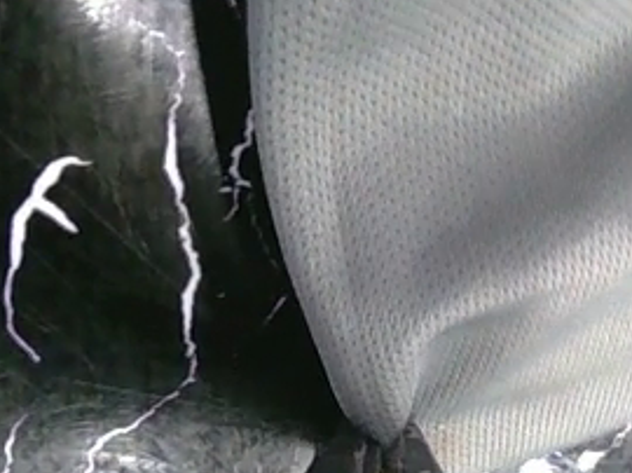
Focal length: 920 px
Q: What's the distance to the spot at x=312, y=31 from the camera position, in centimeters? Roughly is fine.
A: Maybe 11 cm.
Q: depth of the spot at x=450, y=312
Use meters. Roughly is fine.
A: I'd estimate 0.14 m.
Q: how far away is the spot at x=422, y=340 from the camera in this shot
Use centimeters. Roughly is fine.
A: About 14 cm.
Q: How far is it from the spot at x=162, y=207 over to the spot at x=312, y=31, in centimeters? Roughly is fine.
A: Just about 3 cm.
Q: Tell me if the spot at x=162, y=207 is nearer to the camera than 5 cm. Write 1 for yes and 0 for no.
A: 0
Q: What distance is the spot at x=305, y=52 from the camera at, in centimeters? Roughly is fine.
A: Depth: 11 cm.
